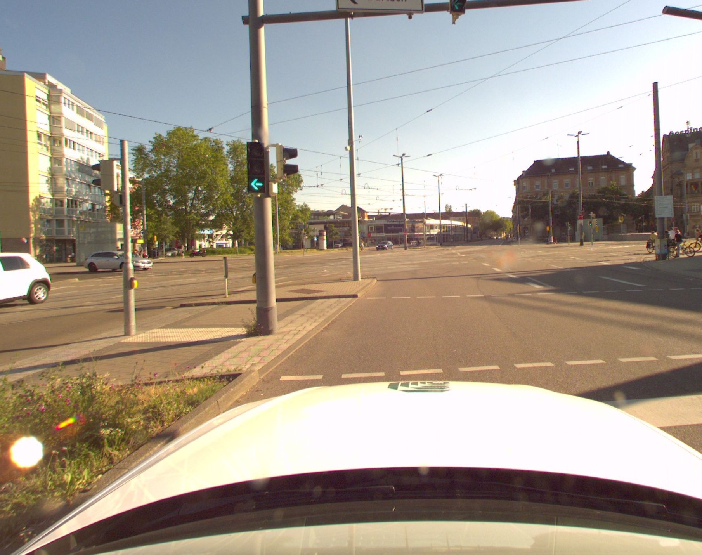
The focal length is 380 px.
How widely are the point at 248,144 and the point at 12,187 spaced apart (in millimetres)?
59624

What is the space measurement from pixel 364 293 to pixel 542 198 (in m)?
75.0

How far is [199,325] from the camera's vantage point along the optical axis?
818cm

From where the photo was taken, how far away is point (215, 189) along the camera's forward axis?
59.6 m

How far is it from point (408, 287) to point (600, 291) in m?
5.80

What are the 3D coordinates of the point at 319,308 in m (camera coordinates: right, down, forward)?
(-0.64, 0.68, 8.97)

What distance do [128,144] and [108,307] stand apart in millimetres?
5456

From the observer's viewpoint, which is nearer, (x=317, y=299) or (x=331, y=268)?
(x=317, y=299)

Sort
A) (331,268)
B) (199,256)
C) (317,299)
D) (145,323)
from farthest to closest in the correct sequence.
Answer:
(199,256)
(331,268)
(317,299)
(145,323)

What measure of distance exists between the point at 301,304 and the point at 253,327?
9.42 ft

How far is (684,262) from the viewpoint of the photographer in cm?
1705

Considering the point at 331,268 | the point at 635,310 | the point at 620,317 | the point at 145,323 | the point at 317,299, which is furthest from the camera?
the point at 331,268

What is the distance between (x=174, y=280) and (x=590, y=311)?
18230 millimetres

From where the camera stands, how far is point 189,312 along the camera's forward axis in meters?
9.80

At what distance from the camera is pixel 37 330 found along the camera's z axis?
8.96 meters

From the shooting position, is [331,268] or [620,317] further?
[331,268]

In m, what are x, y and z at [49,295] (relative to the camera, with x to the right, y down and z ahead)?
(-9.10, 0.46, 13.51)

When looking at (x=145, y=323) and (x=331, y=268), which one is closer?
(x=145, y=323)

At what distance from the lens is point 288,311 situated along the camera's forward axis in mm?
8942

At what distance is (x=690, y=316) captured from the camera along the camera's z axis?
6362 mm

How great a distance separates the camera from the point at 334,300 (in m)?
10.1

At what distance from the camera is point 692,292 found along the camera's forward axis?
9.10 m

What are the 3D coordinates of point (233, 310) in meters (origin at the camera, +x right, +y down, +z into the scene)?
(-2.65, 0.73, 9.54)
